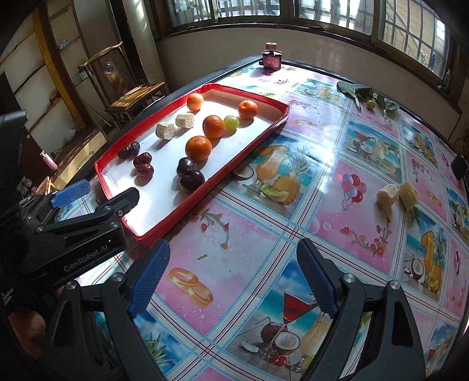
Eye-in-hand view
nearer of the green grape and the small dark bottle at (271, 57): The green grape
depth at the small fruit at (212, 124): 9.9in
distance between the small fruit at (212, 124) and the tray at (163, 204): 5.2in
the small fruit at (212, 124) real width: 1.3in
